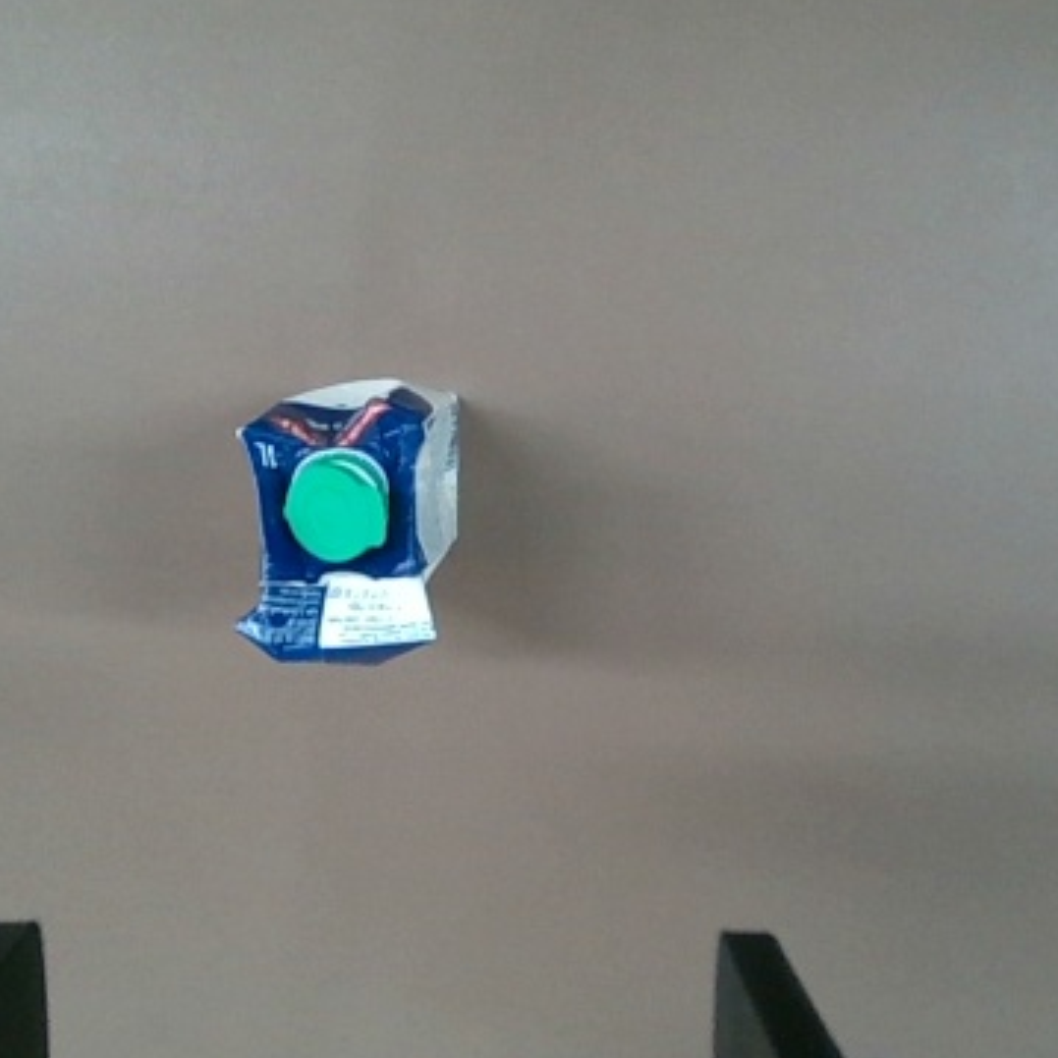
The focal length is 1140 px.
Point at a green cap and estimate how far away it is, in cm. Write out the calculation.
Location: (337, 487)
Endpoints: (335, 449), (335, 561)
Span in the image = 561 - 449 = 112 px
True span ≈ 3.4 cm
Depth = focal length × true span / span in the image = 1140 × 3.4 / 112 = 34.6 cm
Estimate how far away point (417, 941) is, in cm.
59.3
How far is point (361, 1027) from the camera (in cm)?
60.3
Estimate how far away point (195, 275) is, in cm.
53.3
